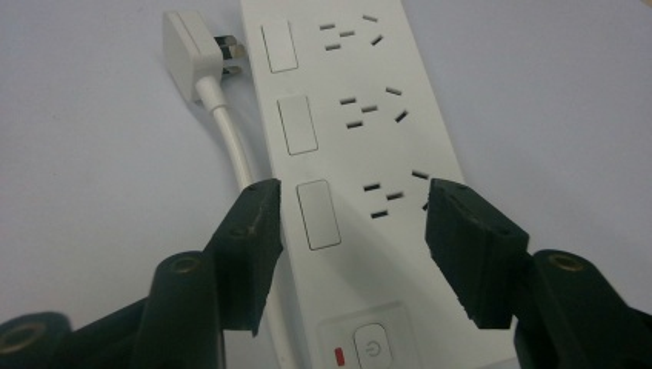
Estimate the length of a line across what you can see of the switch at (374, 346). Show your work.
Physical span ≈ 1.3 cm
Edge pixels: (357, 351), (388, 343)
Apparent span = √((388 - 357)² + (351 - 343)²) = 32 px
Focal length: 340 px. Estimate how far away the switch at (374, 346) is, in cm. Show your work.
Depth = focal length · physical span / apparent span = 340 · 1.3 / 32 = 13.8 cm
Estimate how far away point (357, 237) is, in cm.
14.6
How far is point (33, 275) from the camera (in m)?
0.163
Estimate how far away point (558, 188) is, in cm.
17.8
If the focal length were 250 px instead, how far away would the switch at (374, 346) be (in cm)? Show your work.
Depth = focal length · physical span / apparent span = 250 · 1.3 / 32 = 10.2 cm
